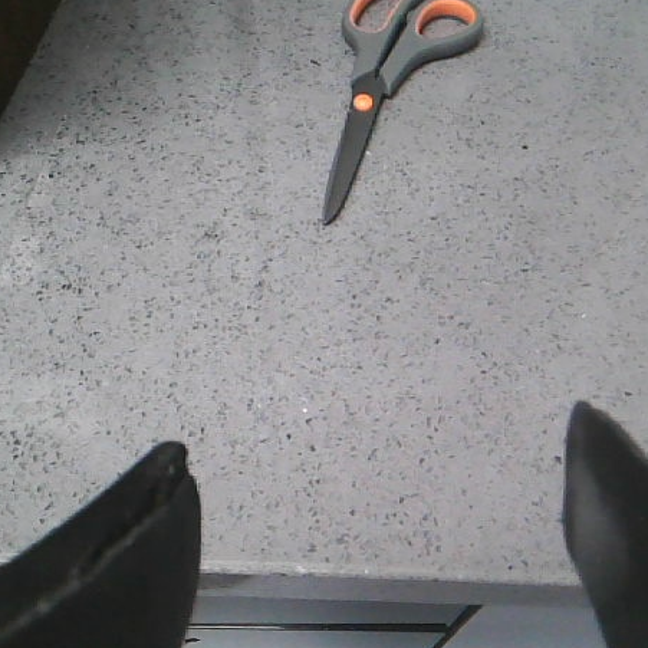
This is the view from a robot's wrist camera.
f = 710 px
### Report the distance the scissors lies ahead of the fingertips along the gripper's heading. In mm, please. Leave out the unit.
319

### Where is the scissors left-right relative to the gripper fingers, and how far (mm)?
right 7

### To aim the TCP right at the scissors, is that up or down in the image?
up

